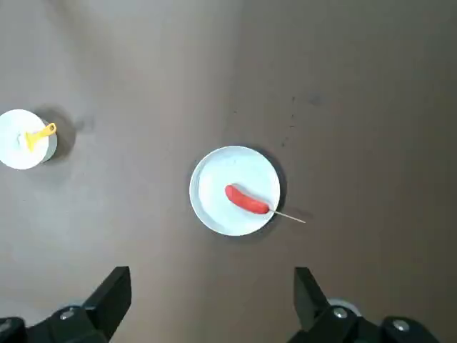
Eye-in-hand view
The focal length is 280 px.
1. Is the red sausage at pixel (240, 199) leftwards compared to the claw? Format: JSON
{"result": false}
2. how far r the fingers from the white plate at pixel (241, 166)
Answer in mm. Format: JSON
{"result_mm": 423}
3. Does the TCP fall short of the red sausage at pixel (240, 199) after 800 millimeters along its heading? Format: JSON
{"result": false}
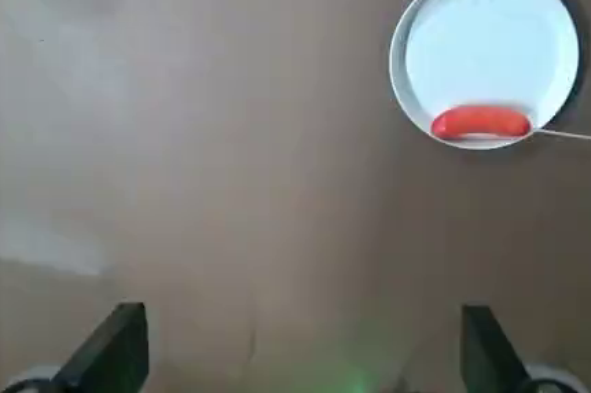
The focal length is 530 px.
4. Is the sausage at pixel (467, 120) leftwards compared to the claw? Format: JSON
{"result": false}
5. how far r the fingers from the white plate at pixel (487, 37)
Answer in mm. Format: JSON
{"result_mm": 434}
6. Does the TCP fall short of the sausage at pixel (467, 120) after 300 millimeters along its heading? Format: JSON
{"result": true}
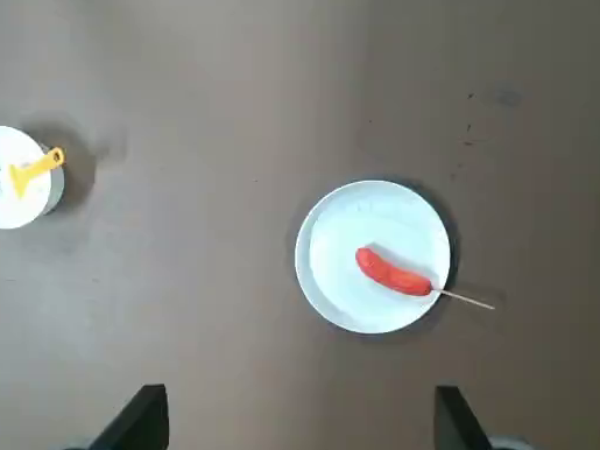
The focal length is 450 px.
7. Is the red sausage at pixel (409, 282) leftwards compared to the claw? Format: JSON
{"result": false}
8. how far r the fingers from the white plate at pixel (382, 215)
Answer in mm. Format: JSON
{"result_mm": 401}
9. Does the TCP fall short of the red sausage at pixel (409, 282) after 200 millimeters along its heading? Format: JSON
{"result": true}
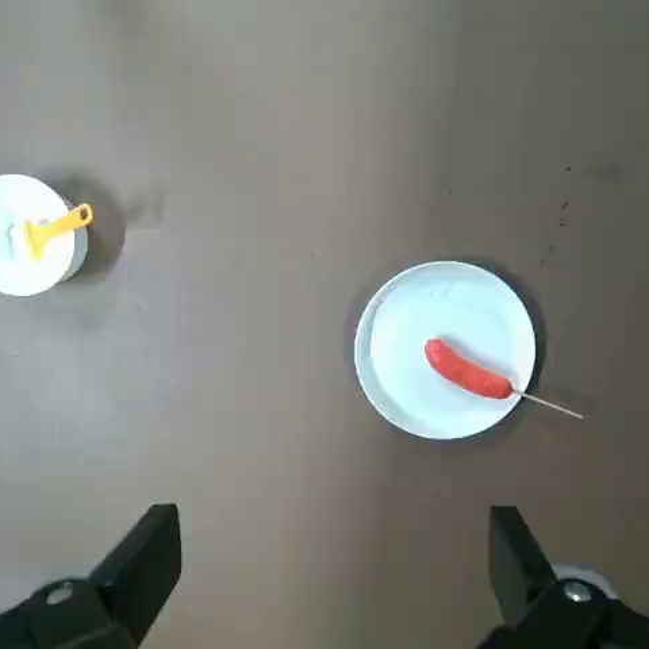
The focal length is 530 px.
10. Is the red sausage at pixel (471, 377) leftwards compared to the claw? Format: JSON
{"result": false}
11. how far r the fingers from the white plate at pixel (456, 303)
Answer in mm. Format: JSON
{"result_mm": 406}
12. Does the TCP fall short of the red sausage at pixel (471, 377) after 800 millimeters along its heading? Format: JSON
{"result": false}
